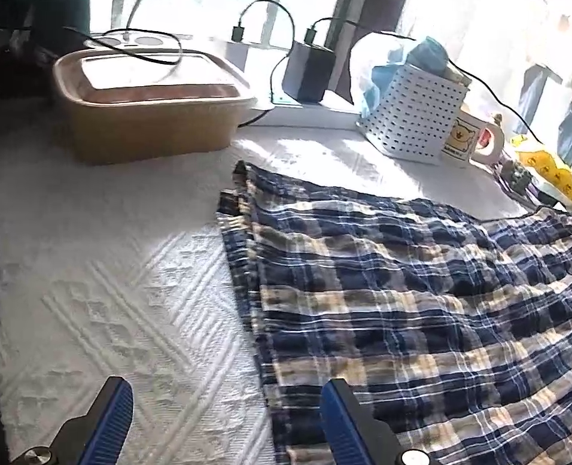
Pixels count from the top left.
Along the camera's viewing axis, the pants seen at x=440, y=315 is 8 inches out.
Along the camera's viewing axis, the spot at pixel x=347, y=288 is 8 inches out.
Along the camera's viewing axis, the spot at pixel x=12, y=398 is 4 inches out.
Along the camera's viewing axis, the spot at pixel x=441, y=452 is 6 inches out.
